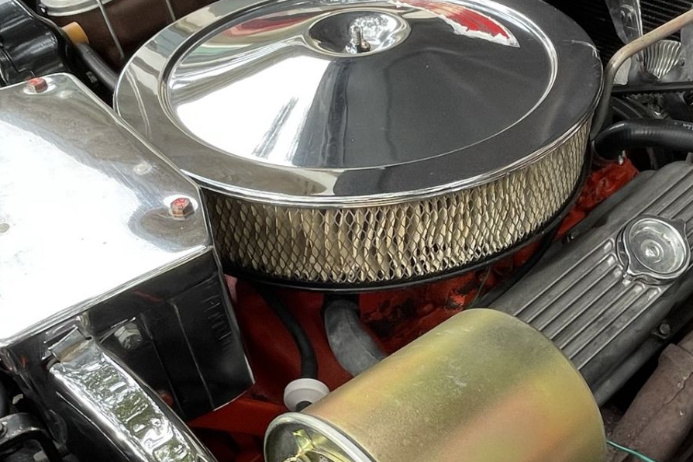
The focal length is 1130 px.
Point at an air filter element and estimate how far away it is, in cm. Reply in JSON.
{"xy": [371, 125], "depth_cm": 79.8}
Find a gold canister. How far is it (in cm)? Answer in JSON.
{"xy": [457, 449], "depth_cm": 60.0}
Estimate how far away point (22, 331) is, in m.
0.633
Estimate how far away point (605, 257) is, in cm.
87.4
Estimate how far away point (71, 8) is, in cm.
104.9
